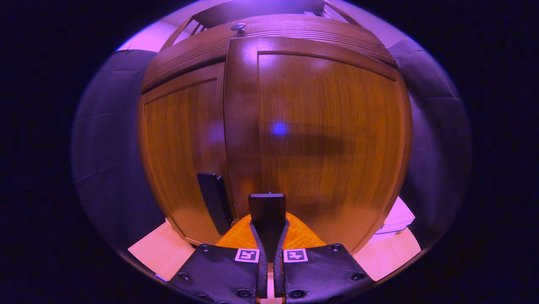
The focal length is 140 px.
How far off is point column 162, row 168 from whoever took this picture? 21 cm from the camera.
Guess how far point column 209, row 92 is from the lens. That's 16 cm.
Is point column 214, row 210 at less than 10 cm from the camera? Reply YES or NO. NO
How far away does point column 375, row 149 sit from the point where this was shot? Roughly 17 cm.
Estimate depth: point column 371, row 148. Depth: 17 cm.
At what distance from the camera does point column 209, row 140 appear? That's 18 cm.
